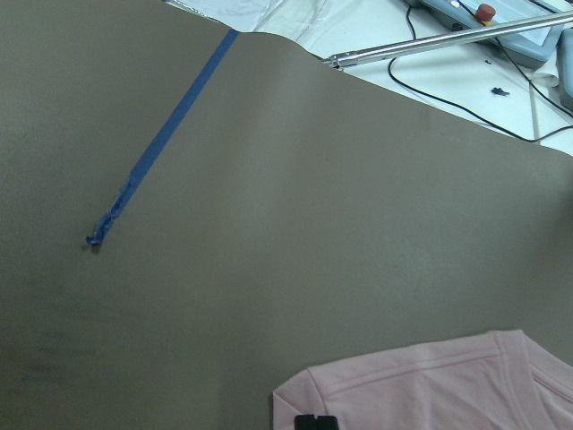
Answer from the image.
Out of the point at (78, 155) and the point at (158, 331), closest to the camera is the point at (158, 331).
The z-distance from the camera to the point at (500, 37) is 66.4 cm.
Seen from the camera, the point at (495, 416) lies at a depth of 24.8 cm.
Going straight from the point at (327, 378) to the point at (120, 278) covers 13.4 cm.
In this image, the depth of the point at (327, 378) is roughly 23.8 cm.
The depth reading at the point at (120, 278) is 24.5 cm.
